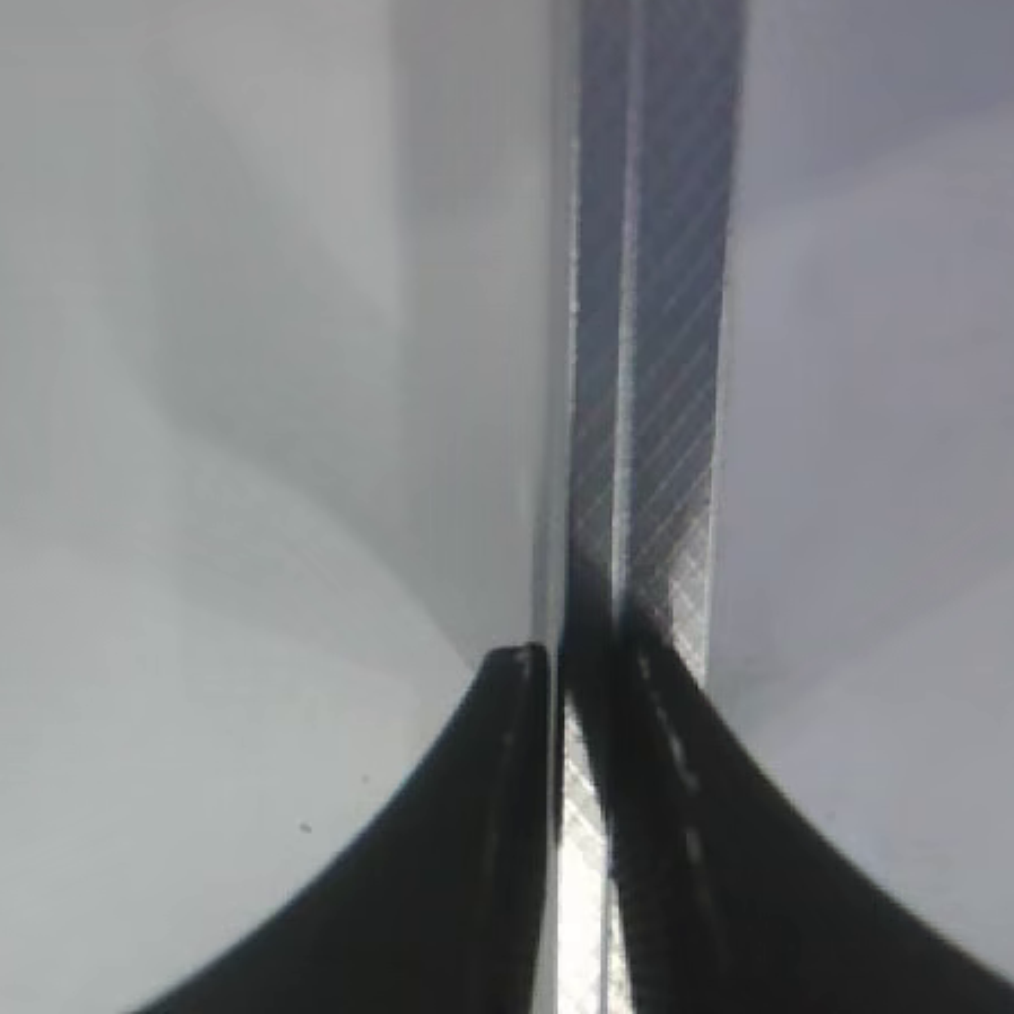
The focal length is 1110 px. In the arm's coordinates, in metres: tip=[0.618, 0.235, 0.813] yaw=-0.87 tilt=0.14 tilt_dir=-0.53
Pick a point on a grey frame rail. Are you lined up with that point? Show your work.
Grey frame rail: at (656, 337)
Where the gripper would land: (590, 762)
Gap right in the image ≈ 0.006 m
Gap up in the image ≈ 0.047 m
Image right, in the arm's axes = (cos(yaw), sin(yaw)) = (cos(-0.87), sin(-0.87)) = (0.645, -0.764)
Image up, in the arm's axes = (-sin(yaw), cos(yaw)) = (0.764, 0.645)
Move = gap right · image right + gap up · image up = 0.006 · (0.645, -0.764) + 0.047 · (0.764, 0.645) = (0.040, 0.026) m
Target = tip + move = (0.618, 0.235) + (0.040, 0.026) = (0.658, 0.261) m
Distance to move = √(0.040² + 0.026²) = 0.048 m
Lined up (within 0.02 m)? 0.048 ≥ 0.02, so no
